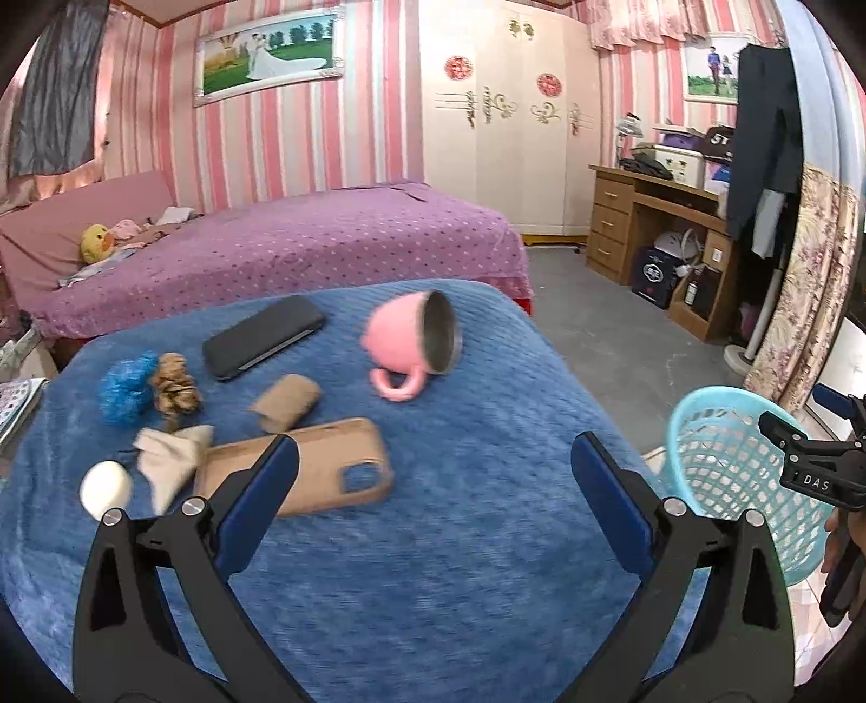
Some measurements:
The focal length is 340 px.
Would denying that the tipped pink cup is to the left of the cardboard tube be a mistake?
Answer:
no
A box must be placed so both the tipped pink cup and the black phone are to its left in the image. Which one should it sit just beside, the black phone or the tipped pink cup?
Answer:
the tipped pink cup
